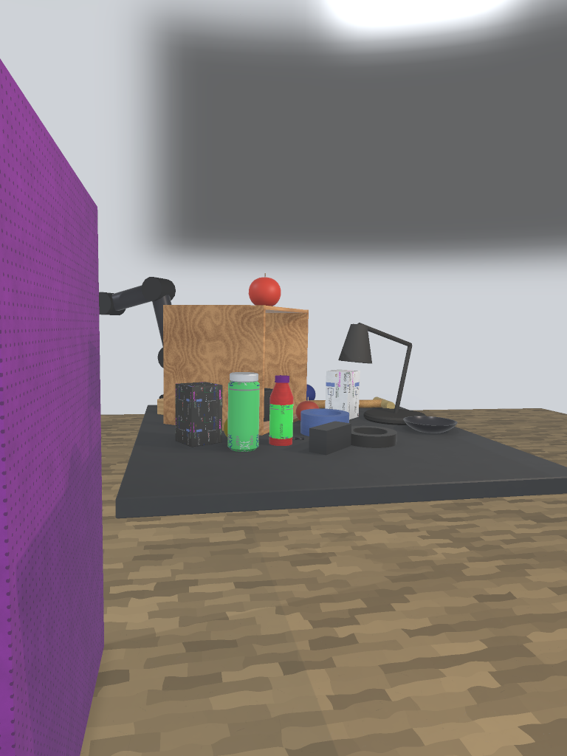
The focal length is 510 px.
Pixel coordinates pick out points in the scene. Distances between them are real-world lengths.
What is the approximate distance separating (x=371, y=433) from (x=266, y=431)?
0.237 metres

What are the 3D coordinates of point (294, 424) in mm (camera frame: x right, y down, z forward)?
(27, 116, 1280)

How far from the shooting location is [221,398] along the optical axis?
1049 millimetres

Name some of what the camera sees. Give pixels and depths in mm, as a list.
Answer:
- box (343, 391): 1342 mm
- bottle (281, 413): 1034 mm

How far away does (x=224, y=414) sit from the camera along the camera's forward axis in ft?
3.854

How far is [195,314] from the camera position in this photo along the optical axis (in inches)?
46.65

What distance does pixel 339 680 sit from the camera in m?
1.459

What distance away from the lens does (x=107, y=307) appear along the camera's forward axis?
1520 millimetres

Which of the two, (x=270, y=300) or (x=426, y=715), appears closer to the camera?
(x=270, y=300)

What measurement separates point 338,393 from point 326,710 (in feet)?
2.756

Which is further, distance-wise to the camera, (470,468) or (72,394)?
(72,394)

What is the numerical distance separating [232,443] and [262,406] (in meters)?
0.170

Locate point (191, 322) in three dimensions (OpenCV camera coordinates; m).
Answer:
(-0.216, -0.129, 1.191)

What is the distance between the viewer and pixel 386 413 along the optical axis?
135.7 centimetres

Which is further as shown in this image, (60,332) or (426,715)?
(426,715)

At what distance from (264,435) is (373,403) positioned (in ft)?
1.726

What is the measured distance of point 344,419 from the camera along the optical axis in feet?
3.734

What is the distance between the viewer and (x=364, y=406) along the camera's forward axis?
155.2cm
